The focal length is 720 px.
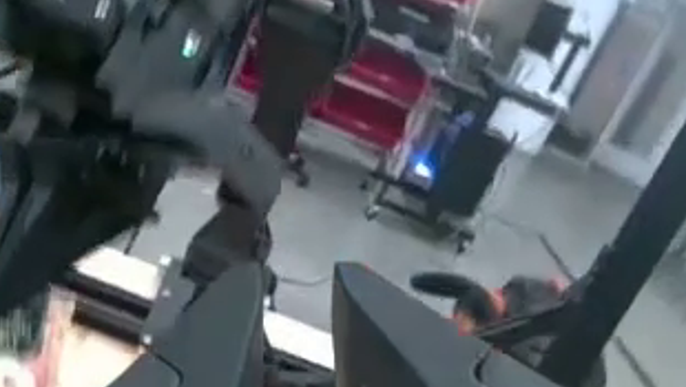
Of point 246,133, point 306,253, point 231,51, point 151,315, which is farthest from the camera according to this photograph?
point 306,253

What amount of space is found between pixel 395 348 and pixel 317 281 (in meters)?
3.059

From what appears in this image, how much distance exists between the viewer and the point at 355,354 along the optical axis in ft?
0.301

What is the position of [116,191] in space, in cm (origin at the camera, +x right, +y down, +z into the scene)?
(-9.3, -0.1, 28.3)

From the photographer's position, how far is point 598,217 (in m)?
4.833

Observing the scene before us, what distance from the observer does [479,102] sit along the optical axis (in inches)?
159.49

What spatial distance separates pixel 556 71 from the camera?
4.119 meters

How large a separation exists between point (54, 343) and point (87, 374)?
1.423ft

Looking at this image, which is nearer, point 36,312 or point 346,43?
point 36,312

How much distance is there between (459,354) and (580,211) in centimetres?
495.8

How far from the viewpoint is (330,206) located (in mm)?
3985

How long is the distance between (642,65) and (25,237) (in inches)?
190.26

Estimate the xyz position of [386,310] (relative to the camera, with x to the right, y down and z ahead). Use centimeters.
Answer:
(0.5, 1.4, 8.9)

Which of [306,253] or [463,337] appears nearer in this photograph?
[463,337]

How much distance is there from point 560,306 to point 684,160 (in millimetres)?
181

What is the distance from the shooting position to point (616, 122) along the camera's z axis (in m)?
4.727

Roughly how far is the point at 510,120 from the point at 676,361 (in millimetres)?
1494

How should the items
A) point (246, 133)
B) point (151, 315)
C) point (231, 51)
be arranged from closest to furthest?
point (246, 133) → point (231, 51) → point (151, 315)

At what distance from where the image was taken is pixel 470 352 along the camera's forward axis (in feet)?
0.256

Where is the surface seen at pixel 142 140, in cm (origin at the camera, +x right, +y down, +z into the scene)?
(-7.9, -2.1, 27.4)

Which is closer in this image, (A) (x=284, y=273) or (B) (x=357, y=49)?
(B) (x=357, y=49)

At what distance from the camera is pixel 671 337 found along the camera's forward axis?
4314mm

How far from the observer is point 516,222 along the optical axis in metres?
4.706
